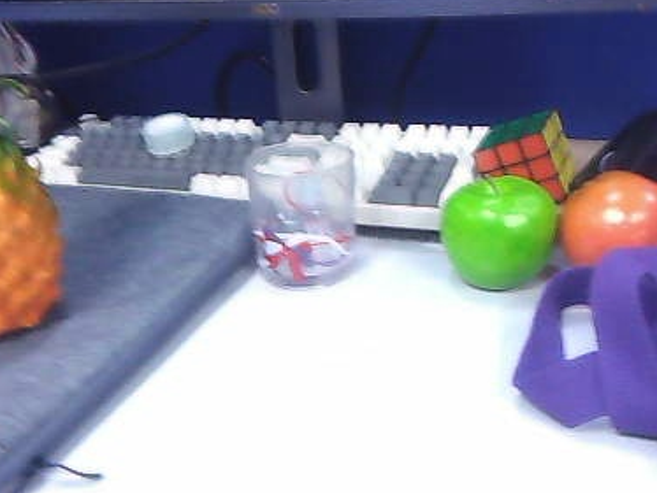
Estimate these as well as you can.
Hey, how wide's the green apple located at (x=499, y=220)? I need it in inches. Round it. Approximately 3in
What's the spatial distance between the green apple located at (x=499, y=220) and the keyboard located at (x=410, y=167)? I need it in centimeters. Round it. Approximately 15cm
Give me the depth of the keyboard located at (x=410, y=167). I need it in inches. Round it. Approximately 26in
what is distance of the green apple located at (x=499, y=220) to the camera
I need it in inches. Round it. Approximately 21in
